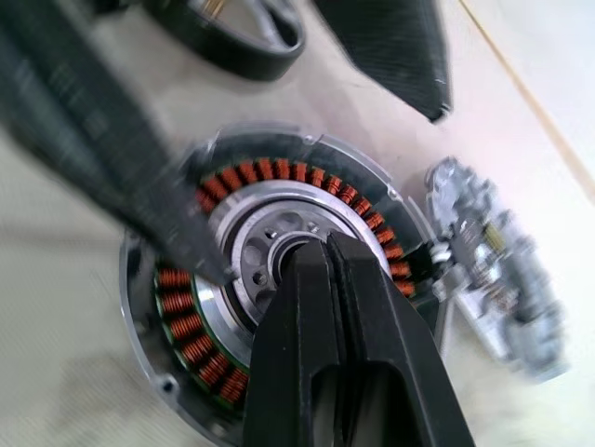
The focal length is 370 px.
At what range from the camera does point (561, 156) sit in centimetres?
26.5

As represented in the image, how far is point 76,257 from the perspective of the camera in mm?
101

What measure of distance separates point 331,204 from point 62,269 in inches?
3.21

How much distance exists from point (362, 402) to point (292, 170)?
83mm

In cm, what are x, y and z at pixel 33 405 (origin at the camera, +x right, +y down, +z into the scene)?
(-6.2, 4.4, 8.7)

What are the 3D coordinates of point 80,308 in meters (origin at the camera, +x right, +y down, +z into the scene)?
(-0.057, 0.023, 0.098)

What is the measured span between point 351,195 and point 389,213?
15mm

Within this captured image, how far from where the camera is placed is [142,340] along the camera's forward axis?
9.0 centimetres

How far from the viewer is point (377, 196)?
12.9 cm

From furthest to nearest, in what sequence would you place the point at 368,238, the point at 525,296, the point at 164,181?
the point at 525,296, the point at 368,238, the point at 164,181

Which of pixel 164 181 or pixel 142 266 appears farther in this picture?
pixel 142 266

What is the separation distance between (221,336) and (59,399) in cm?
4.2

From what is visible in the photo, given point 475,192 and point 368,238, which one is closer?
point 368,238

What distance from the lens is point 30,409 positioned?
86 millimetres

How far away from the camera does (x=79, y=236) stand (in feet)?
0.339

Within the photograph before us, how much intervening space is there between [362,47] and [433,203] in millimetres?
65

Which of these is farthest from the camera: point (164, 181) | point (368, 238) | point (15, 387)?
point (368, 238)

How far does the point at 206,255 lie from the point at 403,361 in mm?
39

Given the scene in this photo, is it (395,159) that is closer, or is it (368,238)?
(368,238)

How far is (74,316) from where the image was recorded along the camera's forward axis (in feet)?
0.317

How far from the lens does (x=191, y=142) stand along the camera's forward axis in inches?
5.13

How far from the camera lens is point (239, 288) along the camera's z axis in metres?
0.100

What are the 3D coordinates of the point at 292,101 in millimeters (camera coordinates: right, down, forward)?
(0, -55, 165)
